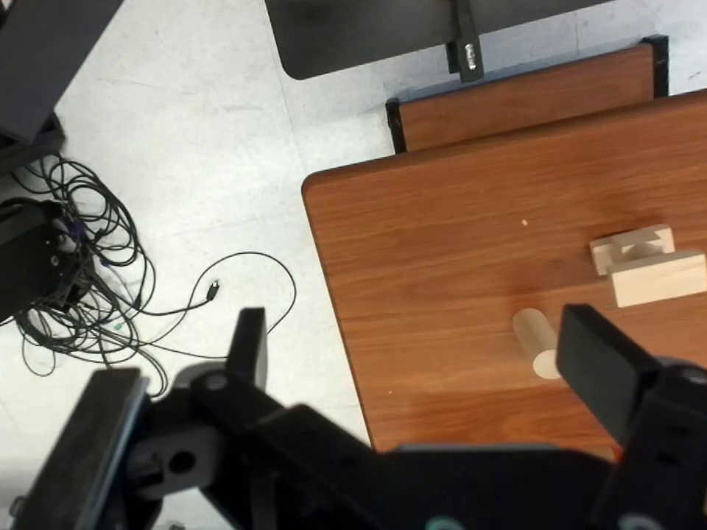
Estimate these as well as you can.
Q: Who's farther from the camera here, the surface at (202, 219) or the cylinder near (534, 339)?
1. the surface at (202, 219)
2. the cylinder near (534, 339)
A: 1
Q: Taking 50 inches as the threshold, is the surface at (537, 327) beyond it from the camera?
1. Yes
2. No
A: 2
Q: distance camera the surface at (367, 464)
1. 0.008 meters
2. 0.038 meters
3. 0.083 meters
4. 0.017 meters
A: 3
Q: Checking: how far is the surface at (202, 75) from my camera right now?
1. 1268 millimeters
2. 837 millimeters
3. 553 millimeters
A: 1
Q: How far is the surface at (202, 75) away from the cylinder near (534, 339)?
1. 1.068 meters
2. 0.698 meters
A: 1
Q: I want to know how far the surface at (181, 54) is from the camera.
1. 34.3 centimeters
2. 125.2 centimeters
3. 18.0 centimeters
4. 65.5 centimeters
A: 2
